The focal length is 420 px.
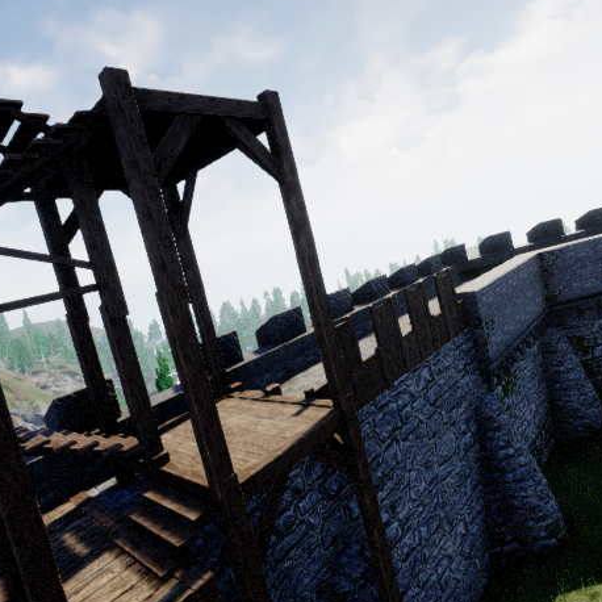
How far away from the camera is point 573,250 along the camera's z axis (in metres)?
21.0

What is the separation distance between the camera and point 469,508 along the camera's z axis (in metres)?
14.0

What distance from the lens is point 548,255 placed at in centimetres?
2096

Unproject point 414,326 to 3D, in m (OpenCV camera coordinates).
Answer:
(3.28, 0.74, 12.59)

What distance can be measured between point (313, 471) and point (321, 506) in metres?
0.79

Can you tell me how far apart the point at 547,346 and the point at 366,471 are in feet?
54.1

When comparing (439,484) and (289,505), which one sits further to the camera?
(439,484)

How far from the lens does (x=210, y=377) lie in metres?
11.6

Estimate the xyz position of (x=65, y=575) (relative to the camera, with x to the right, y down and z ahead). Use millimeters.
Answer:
(-3511, 4057, 6076)

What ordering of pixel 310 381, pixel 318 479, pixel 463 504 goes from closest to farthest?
pixel 318 479, pixel 310 381, pixel 463 504

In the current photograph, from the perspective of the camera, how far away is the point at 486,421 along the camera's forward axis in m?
15.0

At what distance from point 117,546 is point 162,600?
1.71 meters

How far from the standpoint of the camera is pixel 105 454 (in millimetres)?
6752

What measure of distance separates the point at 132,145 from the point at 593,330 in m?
23.8

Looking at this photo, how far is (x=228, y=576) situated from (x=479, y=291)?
12315mm

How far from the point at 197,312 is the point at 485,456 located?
11219 mm

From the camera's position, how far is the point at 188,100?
621cm

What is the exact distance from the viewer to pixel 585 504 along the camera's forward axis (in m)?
16.2

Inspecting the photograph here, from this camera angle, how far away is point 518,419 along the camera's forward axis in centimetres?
1803

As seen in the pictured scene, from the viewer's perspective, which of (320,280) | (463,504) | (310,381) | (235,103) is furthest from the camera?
(463,504)

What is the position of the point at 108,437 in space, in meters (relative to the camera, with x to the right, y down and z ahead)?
(-3.83, 2.69, 8.13)

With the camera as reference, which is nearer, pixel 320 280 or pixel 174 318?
pixel 174 318

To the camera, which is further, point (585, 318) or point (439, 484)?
point (585, 318)
